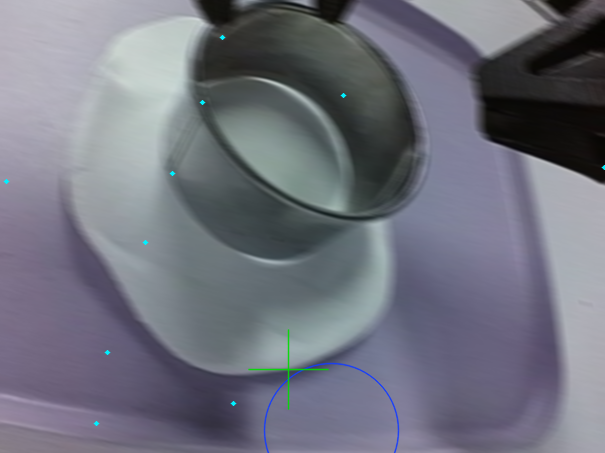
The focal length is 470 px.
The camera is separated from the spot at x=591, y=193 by 30.7 cm.
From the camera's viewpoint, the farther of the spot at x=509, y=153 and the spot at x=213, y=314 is the spot at x=509, y=153.
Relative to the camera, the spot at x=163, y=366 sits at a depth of 11.4 cm.
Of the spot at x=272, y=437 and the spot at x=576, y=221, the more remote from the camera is the spot at x=576, y=221.
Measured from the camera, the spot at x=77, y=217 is 11.4 cm away.
